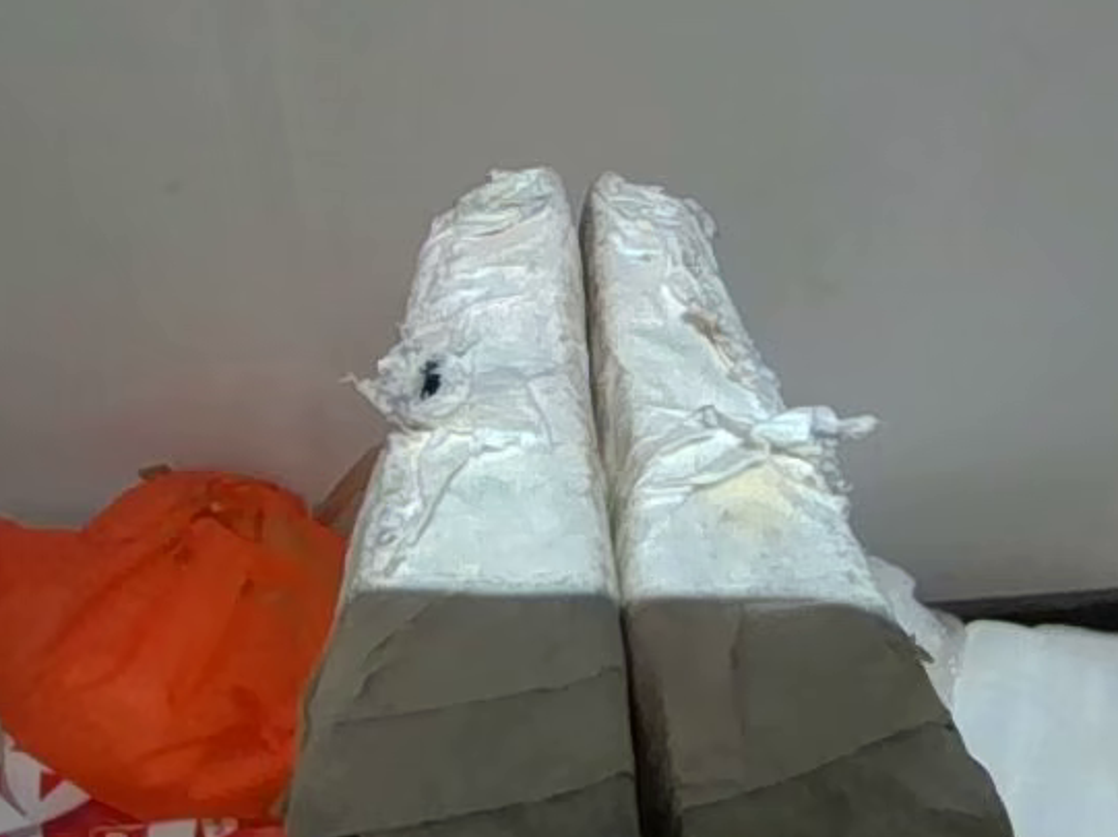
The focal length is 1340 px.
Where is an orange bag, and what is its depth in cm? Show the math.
Location: (145, 623)
Edge pixels: (106, 802), (176, 473)
Size in pixels = sqrt((176 - 106)^2 + (802 - 473)^2) = 336 px
Real size ≈ 18.6 cm
Distance from the camera = focal length * real size / size in pixels = 1340 * 18.6 / 336 = 74.2 cm
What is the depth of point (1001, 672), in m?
0.809
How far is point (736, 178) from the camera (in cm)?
70.6
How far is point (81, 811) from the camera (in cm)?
70.0
